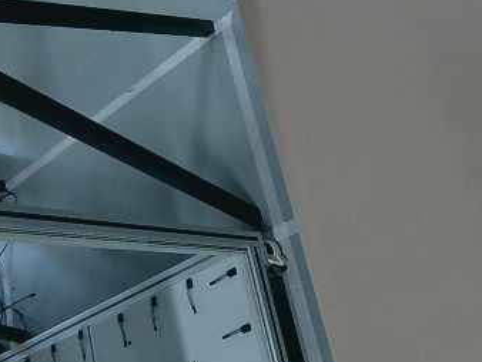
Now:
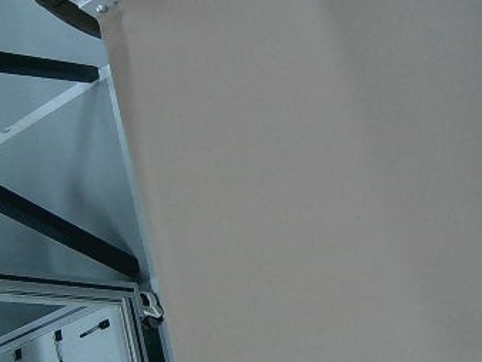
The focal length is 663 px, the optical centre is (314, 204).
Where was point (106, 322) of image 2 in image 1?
[233, 270]
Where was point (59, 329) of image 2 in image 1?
[189, 278]
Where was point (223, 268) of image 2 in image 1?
[363, 206]
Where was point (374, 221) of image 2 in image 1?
out of view
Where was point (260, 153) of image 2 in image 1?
[398, 83]
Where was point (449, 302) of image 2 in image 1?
out of view
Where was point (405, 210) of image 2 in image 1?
out of view
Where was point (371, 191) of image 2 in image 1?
out of view
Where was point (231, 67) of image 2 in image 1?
out of view
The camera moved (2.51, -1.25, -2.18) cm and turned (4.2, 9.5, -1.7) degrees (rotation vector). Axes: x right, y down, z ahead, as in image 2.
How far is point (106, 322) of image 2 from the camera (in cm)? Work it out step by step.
Same point in image 1: (233, 270)
Lens distortion: small
Without the rotation = (233, 270) rotated by (-4.2, -9.5, 1.7) degrees = (114, 319)
Parallax in x = 114 - 106 = 8 px, too small to triangulate
Depth by eye ≈ 153.5 cm
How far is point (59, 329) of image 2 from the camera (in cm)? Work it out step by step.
Same point in image 1: (189, 278)
Lens distortion: small
Without the rotation = (189, 278) rotated by (-4.2, -9.5, 1.7) degrees = (65, 327)
Parallax in x = 65 - 59 = 6 px, too small to triangulate
Depth by eye ≈ 158.8 cm
